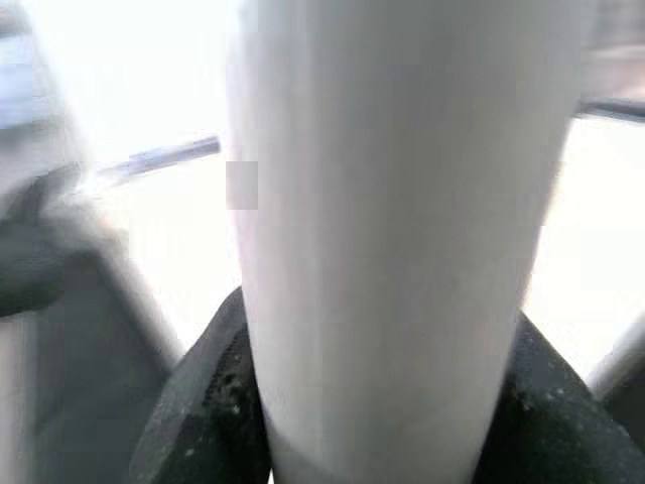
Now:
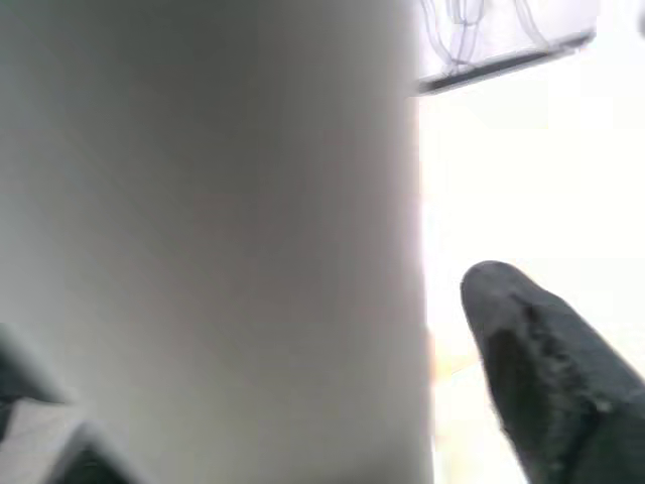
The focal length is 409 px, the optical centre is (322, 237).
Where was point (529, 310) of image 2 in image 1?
on the gripper
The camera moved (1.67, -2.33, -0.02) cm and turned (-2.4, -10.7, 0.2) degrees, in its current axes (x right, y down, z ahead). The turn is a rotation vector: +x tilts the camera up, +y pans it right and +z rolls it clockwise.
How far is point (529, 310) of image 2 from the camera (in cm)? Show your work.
Same point in image 1: it moves with the camera, so can't triangulate
Depth ≈ 6.8 cm
